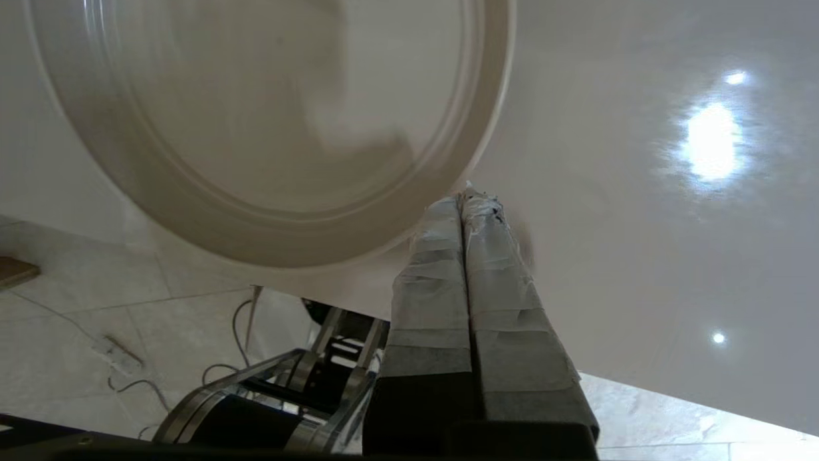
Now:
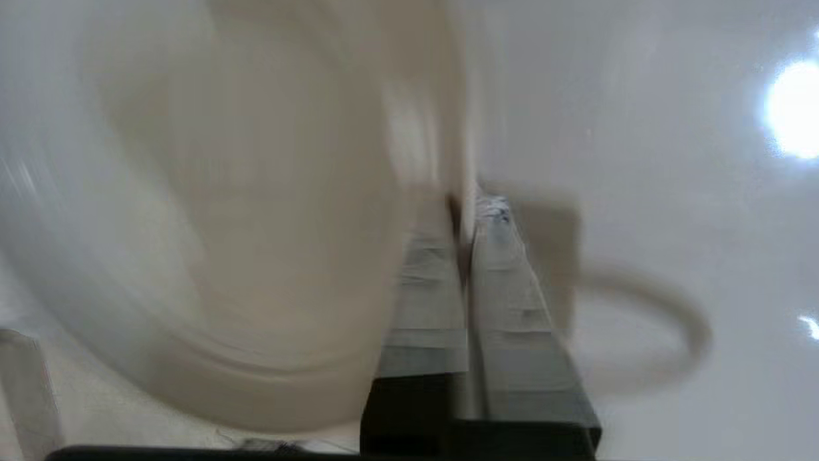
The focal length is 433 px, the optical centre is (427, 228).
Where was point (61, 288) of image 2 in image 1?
[86, 158]
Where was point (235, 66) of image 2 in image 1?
out of view
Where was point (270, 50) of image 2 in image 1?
out of view
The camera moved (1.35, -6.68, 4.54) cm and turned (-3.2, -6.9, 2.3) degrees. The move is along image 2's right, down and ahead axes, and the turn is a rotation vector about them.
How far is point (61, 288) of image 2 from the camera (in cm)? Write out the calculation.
Same point in image 1: (86, 158)
Lens distortion: small
Corrected for the turn = (86, 158) rotated by (3.2, 6.9, -2.3) degrees = (158, 151)
Disparity in y = 151 - 288 = -137 px
Pixels from centre = 151 - 228 = -77 px
Depth = (focal length * move down - pixels from centre * move ahead) / disparity = (433 * (-6.68) - (-77) * 4.54) / (-137) = (-2892.44 - (-349.58)) / (-137) = -2542.86 / (-137) = 18.6 cm
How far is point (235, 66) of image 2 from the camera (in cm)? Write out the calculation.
Same point in image 1: out of view, so can't triangulate
Depth by eye: about 17.7 cm
